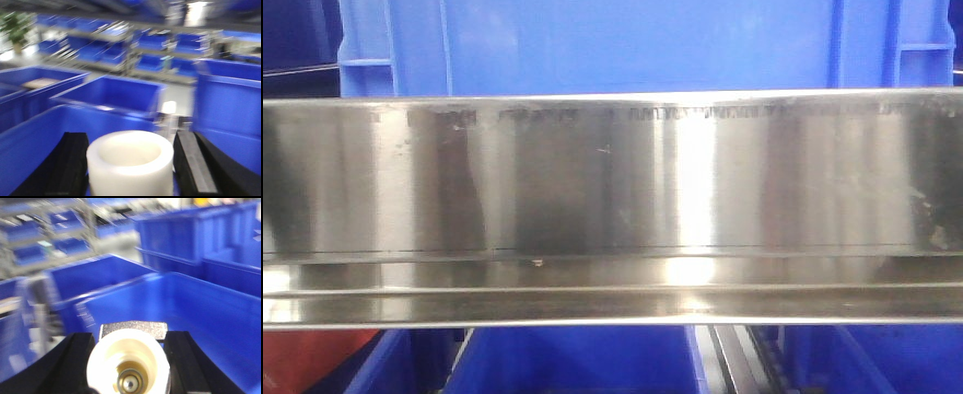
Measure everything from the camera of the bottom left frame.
Q: The valve at (x=128, y=361) is how far from the camera? Roughly is fine.
A: 11 cm
Q: Checking: how far is the spot at pixel (x=72, y=280) from my camera right now? Roughly is fine.
A: 93 cm
Q: Tell me how far into the scene the spot at pixel (x=191, y=280) sits, measured from the camera. Roughly is fine.
A: 58 cm
Q: How far away does the spot at pixel (x=138, y=388) sit from the point where this was shot? Roughly is fine.
A: 10 cm
Q: What is the distance between the camera and the spot at pixel (x=149, y=350)? Roughly is fine.
A: 10 cm
